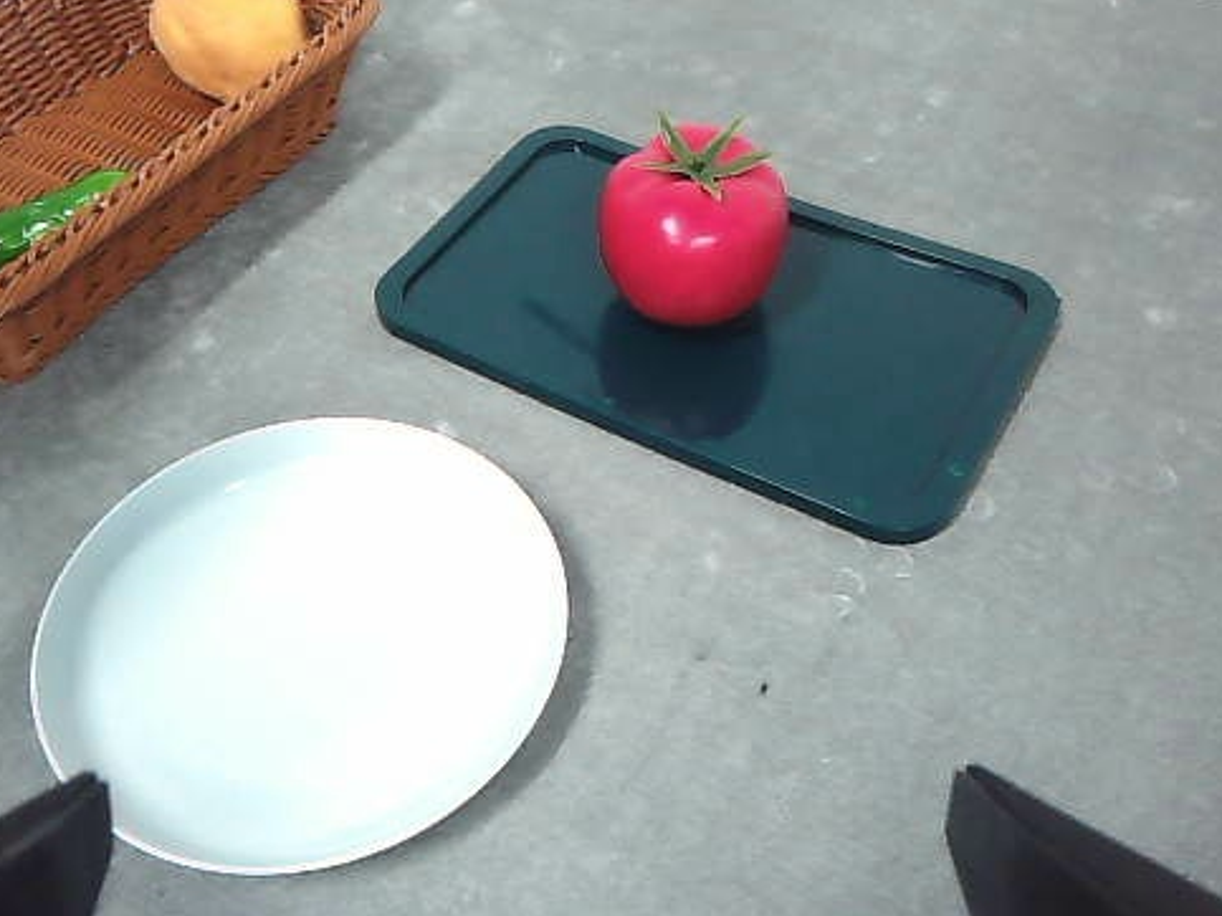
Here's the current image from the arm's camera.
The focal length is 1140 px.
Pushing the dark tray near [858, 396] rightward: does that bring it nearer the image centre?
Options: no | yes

no

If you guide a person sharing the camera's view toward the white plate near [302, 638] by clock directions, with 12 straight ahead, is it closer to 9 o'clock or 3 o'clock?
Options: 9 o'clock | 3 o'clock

9 o'clock

